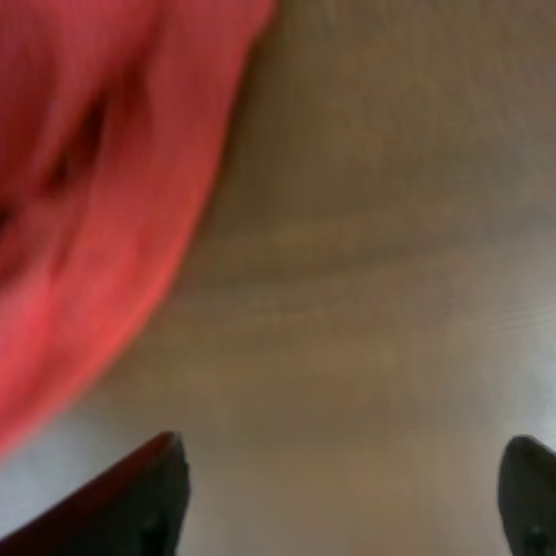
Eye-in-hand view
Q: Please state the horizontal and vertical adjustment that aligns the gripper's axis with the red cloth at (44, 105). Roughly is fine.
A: 10cm to the left, 5cm up.
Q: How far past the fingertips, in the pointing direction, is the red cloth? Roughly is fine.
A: 11cm.
